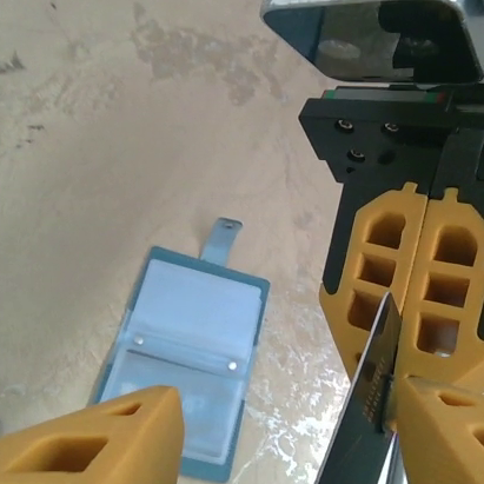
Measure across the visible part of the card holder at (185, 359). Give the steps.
Actual size: about 10.5 cm
Edge pixels: (119, 328), (253, 358)
Size in the image = sqrt((253 - 119)^2 + (358 - 328)^2) = 137 px
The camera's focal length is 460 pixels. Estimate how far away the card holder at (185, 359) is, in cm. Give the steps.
Distance from the camera = focal length * actual size / size in the image = 460 * 10.5 / 137 = 35.3 cm
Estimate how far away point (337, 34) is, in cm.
10.5
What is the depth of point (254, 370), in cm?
36.4
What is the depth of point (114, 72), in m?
0.460
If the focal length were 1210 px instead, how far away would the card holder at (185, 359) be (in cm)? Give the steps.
Distance from the camera = focal length * actual size / size in the image = 1210 * 10.5 / 137 = 92.7 cm
